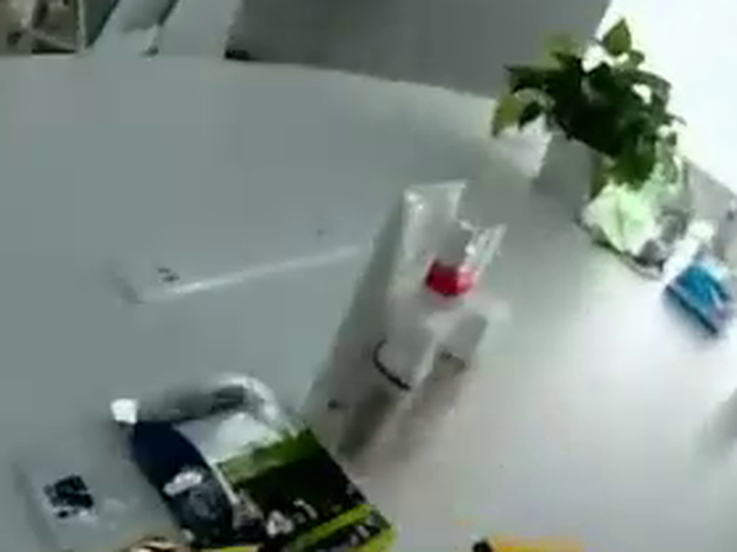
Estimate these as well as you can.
Guess how far the flat packets at (x=223, y=508) is from the lens. Answer in cm. Leave out the unit.
=> 29.0
Is the gap between the camera and the spot at pixel (x=643, y=207) smaller than 200 cm?
=> yes
What distance separates the flat packets at (x=223, y=508) from the plant at (x=598, y=117) in cm? Leave out the unit.
=> 95.2
Distance of the spot at pixel (x=38, y=143) relative to the spot at pixel (x=643, y=207) in cm? Leave out the unit.
=> 114.8
If you measured from the camera, would the spot at pixel (x=632, y=545) or the plant at (x=598, y=117) be closer?
=> spot at pixel (x=632, y=545)
Now find how far the spot at pixel (x=93, y=270) is from the spot at pixel (x=701, y=405). Answer in cm. Leave out the unit.
=> 69.3
